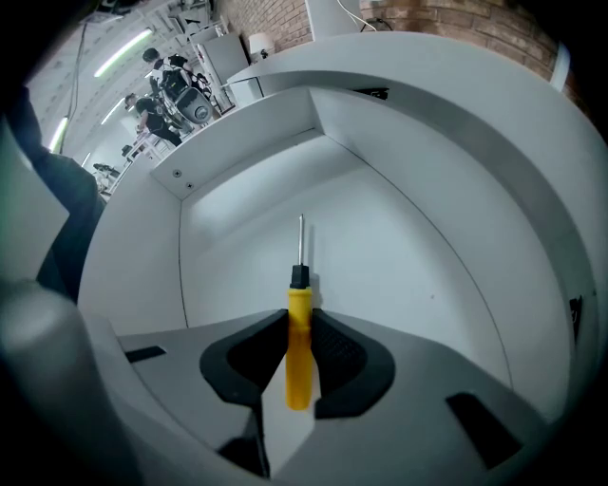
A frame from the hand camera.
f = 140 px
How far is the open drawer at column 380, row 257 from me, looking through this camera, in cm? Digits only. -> 11.7
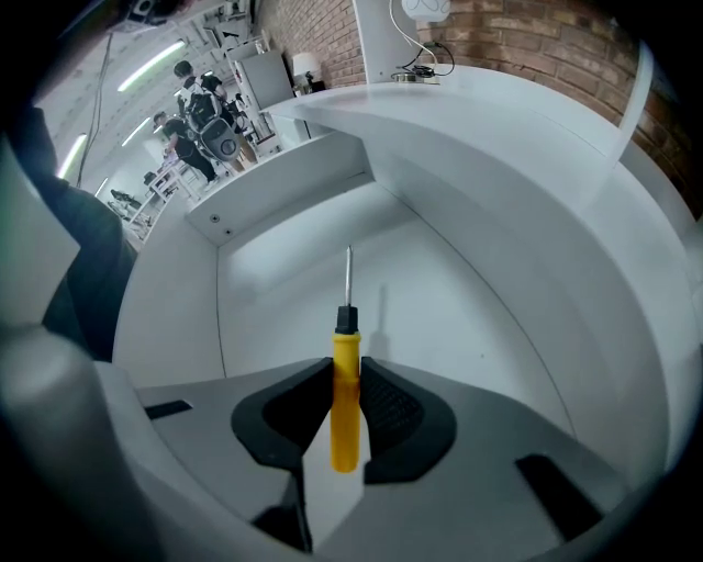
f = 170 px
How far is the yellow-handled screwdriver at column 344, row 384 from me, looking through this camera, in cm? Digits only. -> 10.1
